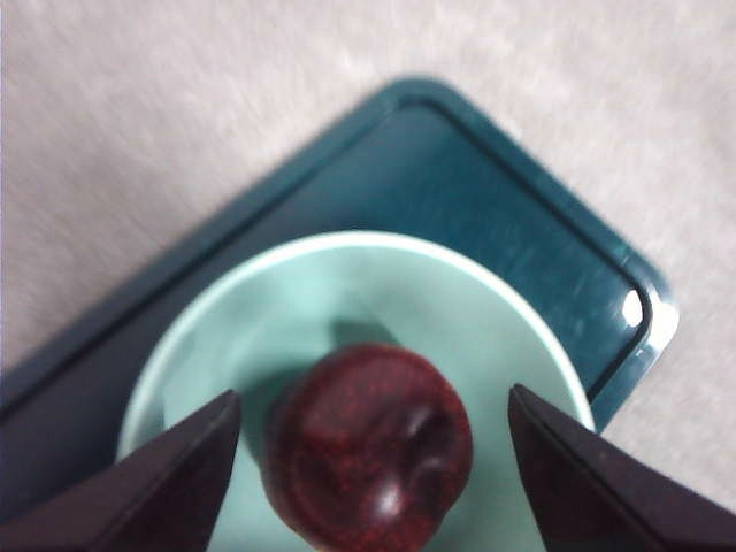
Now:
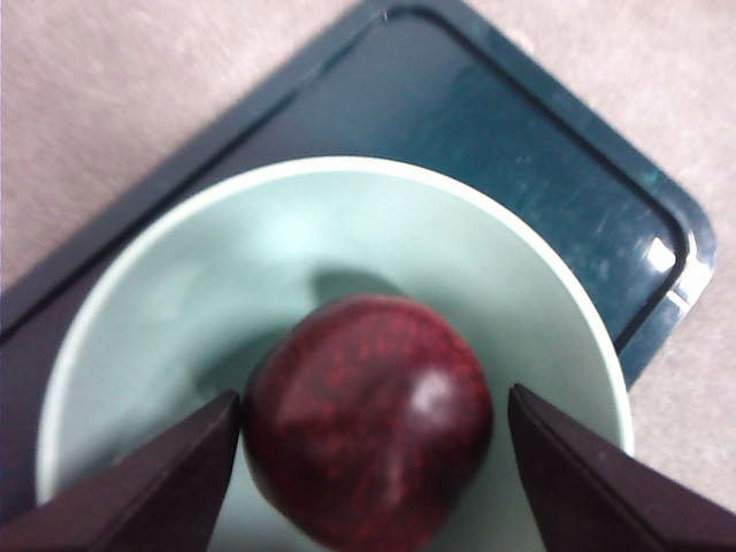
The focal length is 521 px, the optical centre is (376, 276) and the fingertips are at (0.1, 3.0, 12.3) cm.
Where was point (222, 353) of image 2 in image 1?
[249, 385]
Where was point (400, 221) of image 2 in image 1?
[408, 286]
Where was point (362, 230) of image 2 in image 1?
[374, 291]
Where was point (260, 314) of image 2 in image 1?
[283, 354]
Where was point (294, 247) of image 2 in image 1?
[318, 303]
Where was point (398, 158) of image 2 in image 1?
[404, 230]
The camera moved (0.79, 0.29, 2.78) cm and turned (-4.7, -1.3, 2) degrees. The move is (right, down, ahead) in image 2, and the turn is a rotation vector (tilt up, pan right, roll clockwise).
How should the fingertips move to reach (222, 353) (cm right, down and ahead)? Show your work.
Same point in image 1: (249, 385)
Lens distortion: small
Corrected for the turn = (249, 385) rotated by (4.7, 1.3, -2) degrees = (266, 345)
Parallax in x = 266 - 222 = 44 px
Pixels from centre = 266 - 376 = -110 px
Depth = (focal length * move right - pixels from centre * move ahead) / parallax = (521 * 0.79 - (-110) * 2.78) / 44 = (411.59 - (-305.8)) / 44 = 717.39 / 44 = 16.3 cm
Right of the camera = (x - centre x) * depth / focal length = (222 - 376) * 16.3 / 521 = -4.8 cm
Down from the camera = (y - centre y) * depth / focal length = (353 - 276) * 16.3 / 521 = 2.4 cm
Offset = (right, down, depth) - fingertips = (-4.8, 2.4, 16.3) - (0.1, 3.0, 12.3) = (-4.9, -0.6, 4.0) cm
Would closing now pinch that exact spot? no
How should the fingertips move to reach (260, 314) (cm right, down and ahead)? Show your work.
Same point in image 1: (283, 354)
Lens distortion: small
Corrected for the turn = (283, 354) rotated by (4.7, 1.3, -2) degrees = (298, 313)
Parallax in x = 298 - 260 = 38 px
Pixels from centre = 298 - 376 = -78 px
Depth = (focal length * move right - pixels from centre * move ahead) / parallax = (521 * 0.79 - (-78) * 2.78) / 38 = (411.59 - (-216.84)) / 38 = 628.43 / 38 = 16.5 cm
Right of the camera = (x - centre x) * depth / focal length = (260 - 376) * 16.5 / 521 = -3.7 cm
Down from the camera = (y - centre y) * depth / focal length = (314 - 276) * 16.5 / 521 = 1.2 cm
Offset = (right, down, depth) - fingertips = (-3.7, 1.2, 16.5) - (0.1, 3.0, 12.3) = (-3.8, -1.8, 4.2) cm
Would closing now pinch that exact spot? no
